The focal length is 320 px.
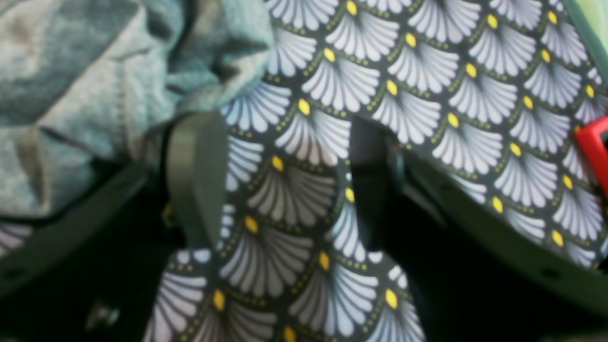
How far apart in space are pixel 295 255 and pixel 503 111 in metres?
0.12

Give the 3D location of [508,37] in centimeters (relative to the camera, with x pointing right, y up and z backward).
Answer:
(9.8, 6.4, -15.7)

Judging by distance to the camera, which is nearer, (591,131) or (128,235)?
(128,235)

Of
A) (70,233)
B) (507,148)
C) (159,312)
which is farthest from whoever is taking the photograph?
(507,148)

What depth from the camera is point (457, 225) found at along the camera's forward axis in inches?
2.69

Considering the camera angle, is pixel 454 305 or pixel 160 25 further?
pixel 160 25

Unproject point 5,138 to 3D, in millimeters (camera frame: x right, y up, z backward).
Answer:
(-96, 10, -97)

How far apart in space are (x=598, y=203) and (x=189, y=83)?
18.7 cm

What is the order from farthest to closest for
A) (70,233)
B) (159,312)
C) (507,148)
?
(507,148)
(159,312)
(70,233)

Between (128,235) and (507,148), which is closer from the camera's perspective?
(128,235)

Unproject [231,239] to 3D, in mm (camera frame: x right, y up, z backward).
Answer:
(-27, -25, -117)

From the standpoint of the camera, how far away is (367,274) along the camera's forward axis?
12.5 cm

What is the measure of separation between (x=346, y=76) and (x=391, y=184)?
0.07 metres

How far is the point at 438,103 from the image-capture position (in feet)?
0.48

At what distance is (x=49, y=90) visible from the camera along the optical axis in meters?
0.10

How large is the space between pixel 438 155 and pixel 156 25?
124 millimetres

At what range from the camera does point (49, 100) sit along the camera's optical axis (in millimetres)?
101

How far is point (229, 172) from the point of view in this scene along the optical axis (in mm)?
122

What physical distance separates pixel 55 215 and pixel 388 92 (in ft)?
0.44

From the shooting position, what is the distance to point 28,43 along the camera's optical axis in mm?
99

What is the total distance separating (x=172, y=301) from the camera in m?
0.11

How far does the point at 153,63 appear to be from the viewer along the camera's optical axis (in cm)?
10.7
